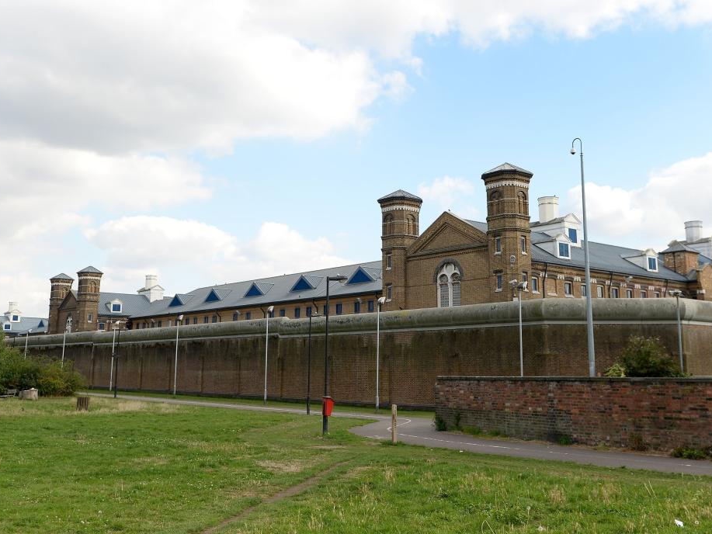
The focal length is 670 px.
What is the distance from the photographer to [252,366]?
4652cm

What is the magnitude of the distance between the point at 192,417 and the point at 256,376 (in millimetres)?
18330

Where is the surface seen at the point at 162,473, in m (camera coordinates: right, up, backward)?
(-4.00, -4.28, -14.16)

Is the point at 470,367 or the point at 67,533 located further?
the point at 470,367

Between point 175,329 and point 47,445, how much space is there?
3671 cm

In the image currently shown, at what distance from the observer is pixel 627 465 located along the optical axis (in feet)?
46.0

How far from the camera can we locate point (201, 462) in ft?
50.4

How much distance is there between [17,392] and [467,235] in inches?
1209

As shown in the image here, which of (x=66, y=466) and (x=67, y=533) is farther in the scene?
(x=66, y=466)

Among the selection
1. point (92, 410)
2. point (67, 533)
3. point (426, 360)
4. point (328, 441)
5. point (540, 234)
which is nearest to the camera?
point (67, 533)

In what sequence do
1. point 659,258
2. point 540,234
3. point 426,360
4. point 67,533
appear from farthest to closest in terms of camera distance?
1. point 659,258
2. point 540,234
3. point 426,360
4. point 67,533

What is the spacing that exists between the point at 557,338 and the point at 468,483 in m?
21.5

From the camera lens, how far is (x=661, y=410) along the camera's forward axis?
15806mm

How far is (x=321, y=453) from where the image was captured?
1702cm

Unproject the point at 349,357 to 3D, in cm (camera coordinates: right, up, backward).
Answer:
(-40, -538, -4011)

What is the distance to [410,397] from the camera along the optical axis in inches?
1425

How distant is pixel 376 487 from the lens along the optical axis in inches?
467

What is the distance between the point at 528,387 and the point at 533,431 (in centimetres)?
122

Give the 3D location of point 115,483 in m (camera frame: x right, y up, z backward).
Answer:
(-4.54, -4.10, -12.94)

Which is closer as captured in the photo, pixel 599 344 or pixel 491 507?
pixel 491 507

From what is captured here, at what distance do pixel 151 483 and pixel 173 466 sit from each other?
1.92 meters

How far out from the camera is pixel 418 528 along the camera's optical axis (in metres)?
9.18

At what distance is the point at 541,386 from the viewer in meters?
18.5
